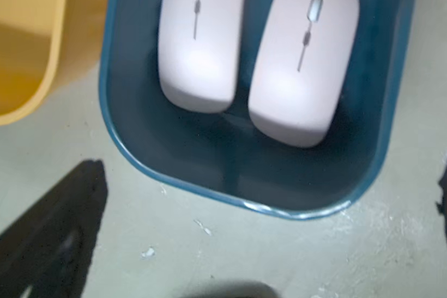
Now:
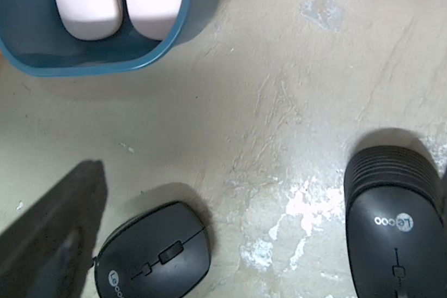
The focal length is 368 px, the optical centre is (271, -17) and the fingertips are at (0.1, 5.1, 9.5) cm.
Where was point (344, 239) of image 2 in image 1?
out of view
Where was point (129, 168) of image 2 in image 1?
[201, 247]
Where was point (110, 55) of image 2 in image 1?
[219, 144]
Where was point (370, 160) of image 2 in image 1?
out of view
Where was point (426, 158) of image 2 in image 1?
out of view
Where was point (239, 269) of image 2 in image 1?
out of view
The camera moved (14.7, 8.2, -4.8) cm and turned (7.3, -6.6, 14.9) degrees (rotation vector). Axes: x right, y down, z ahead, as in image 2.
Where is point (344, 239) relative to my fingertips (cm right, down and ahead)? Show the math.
Match in image 1: out of view, so can't triangulate
Depth by eye ≈ 24.5 cm
Right of the camera ≈ 4.8 cm
Down from the camera ≈ 15.9 cm
From the fingertips = (right, down, depth) − fingertips = (4.8, 15.9, 24.5) − (0.1, 5.1, 9.5) = (4.7, 10.8, 15.0) cm
Between the fingers? no
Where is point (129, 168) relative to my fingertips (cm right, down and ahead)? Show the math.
Match in image 1: (201, 247)
Lens distortion: small
Corrected for the turn = (201, 247) rotated by (-7.3, 6.6, -14.9) degrees = (322, 329)
Shift in x = 322 − 129 = 193 px
Pixels from centre = 322 − 271 = 51 px
Depth = (focal length × move right − pixels from centre × move ahead) ÷ shift = (368 × 14.7 − 51 × (-4.8)) ÷ 193 = (5409.6 − (-244.8)) ÷ 193 = 5654.4 ÷ 193 = 29.3 cm
Right of the camera ≈ -11.4 cm
Down from the camera ≈ 13.7 cm
From the fingertips = (right, down, depth) − fingertips = (-11.4, 13.7, 29.3) − (0.1, 5.1, 9.5) = (-11.5, 8.6, 19.8) cm
Between the fingers? no
